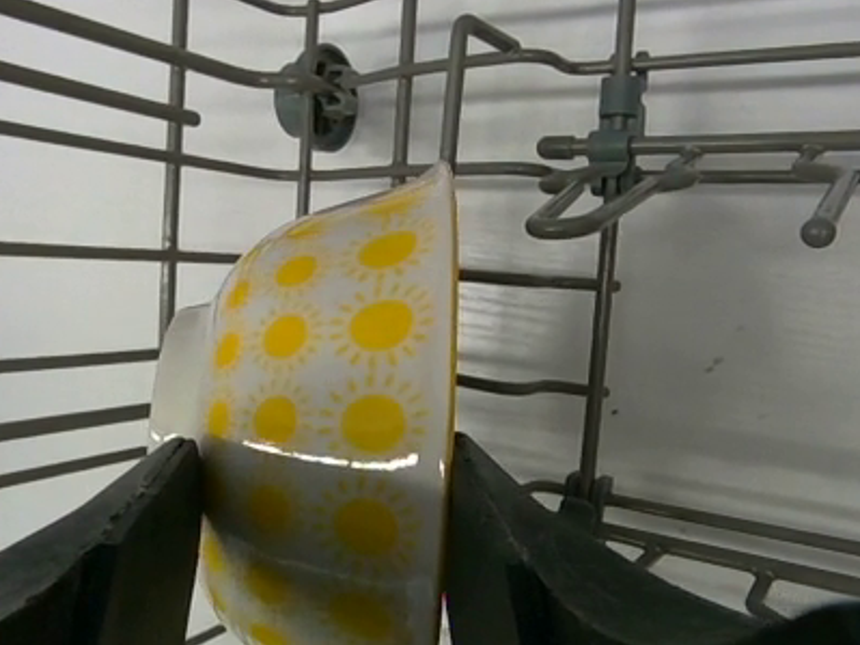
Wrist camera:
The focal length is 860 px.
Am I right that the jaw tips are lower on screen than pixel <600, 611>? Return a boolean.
False
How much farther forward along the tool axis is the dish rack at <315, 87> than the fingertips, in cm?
16.1
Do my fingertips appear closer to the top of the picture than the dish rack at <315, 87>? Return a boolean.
False
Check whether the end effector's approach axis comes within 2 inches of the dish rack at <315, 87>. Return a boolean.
True
